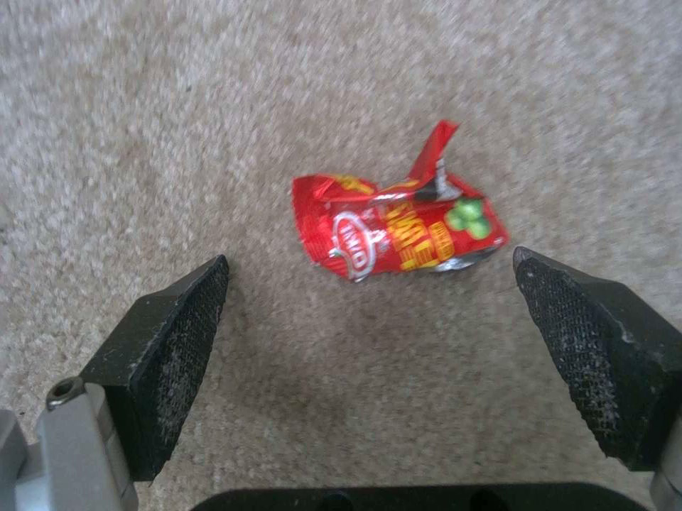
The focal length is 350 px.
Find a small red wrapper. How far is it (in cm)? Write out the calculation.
Location: (432, 222)
Edge pixels: (306, 251), (471, 187)
Apparent size = sqrt((471 - 306)^2 + (251 - 187)^2) = 177 px
True size: about 6.4 cm
Distance = focal length * true size / apparent size = 350 * 6.4 / 177 = 12.7 cm
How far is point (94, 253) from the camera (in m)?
0.122
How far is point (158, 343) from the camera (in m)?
0.080
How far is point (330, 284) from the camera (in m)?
0.130
